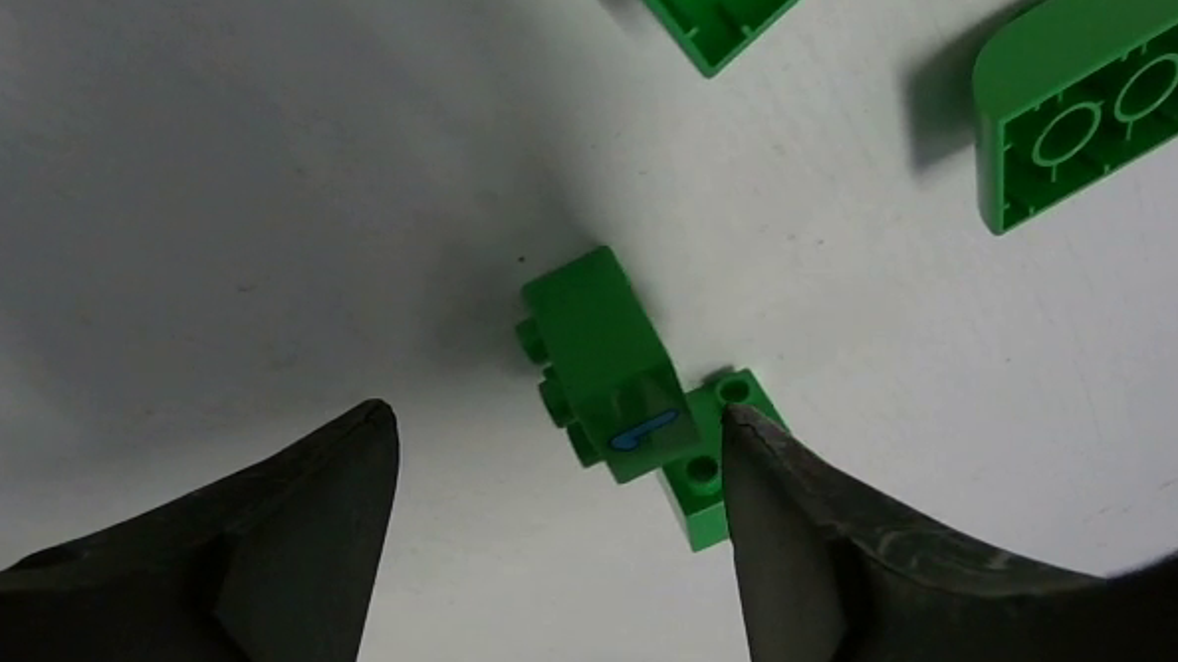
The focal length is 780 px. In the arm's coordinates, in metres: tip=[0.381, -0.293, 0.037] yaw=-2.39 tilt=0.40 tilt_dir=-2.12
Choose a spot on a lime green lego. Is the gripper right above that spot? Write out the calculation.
Lime green lego: pixel (1111, 68)
Spot straight below the gripper: (556, 420)
Gap right in the image ≈ 0.105 m
Gap up in the image ≈ 0.054 m
Image right, in the arm's axes = (cos(yaw), sin(yaw)) = (cos(-2.39), sin(-2.39)) = (-0.731, -0.683)
Image up, in the arm's axes = (-sin(yaw), cos(yaw)) = (0.683, -0.731)
Move = gap right × image right + gap up × image up = 0.105 × (-0.731, -0.683) + 0.054 × (0.683, -0.731) = (-0.040, -0.111) m
Goal = tip + move = (0.381, -0.293) + (-0.040, -0.111) = (0.341, -0.404) m
Length of the move = √((-0.040)² + (-0.111)²) = 0.118 m
Lined up (within 0.02 m)? 0.118 ≥ 0.02, so no
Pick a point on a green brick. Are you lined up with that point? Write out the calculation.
Green brick: pixel (609, 383)
Spot straight below the gripper: (556, 420)
Gap right in the image ≈ 0.006 m
Gap up in the image ≈ 0.017 m
Image right, in the arm's axes = (cos(yaw), sin(yaw)) = (cos(-2.39), sin(-2.39)) = (-0.731, -0.683)
Image up, in the arm's axes = (-sin(yaw), cos(yaw)) = (0.683, -0.731)
Move = gap right × image right + gap up × image up = 0.006 × (-0.731, -0.683) + 0.017 × (0.683, -0.731) = (0.007, -0.017) m
Goal = tip + move = (0.381, -0.293) + (0.007, -0.017) = (0.388, -0.310) m
Length of the move = √(0.007² + (-0.017)²) = 0.018 m
Lined up (within 0.02 m)? 0.018 < 0.02, so yes
